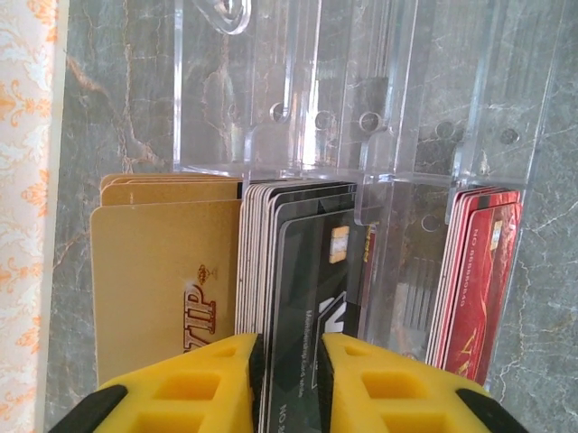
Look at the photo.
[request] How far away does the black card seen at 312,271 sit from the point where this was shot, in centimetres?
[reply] Depth: 9.9 centimetres.
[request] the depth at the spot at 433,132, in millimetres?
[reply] Roughly 157 millimetres from the viewpoint.
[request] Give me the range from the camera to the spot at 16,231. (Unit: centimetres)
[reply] 29.1 centimetres from the camera.
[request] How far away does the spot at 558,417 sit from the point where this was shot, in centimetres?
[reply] Estimated at 15.6 centimetres.
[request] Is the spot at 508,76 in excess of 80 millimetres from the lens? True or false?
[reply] True.
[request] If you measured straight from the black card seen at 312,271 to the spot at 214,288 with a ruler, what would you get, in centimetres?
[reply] 2.7 centimetres or so.
